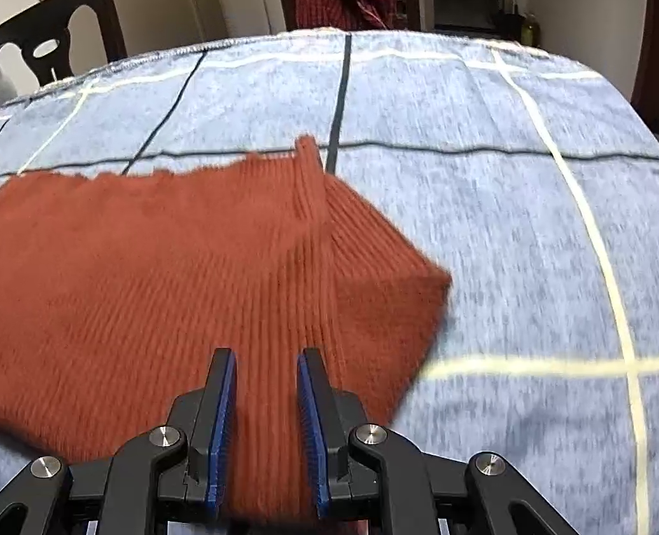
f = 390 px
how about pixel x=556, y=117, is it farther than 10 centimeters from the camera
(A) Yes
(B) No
(A) Yes
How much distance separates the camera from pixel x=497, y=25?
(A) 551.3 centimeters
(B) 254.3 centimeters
(B) 254.3 centimeters
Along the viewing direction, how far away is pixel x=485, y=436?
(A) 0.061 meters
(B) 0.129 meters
(B) 0.129 meters
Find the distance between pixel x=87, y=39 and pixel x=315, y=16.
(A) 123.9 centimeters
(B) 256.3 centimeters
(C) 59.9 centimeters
(C) 59.9 centimeters
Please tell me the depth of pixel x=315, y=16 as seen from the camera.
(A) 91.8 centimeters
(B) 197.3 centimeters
(A) 91.8 centimeters
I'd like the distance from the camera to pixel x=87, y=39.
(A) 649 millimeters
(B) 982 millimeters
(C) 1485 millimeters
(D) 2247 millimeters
(A) 649 millimeters
